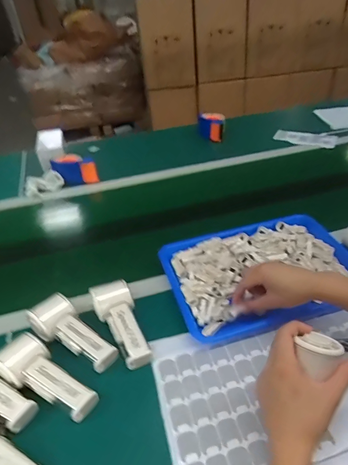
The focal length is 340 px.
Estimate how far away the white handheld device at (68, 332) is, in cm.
51.3
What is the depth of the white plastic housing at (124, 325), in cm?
52.8
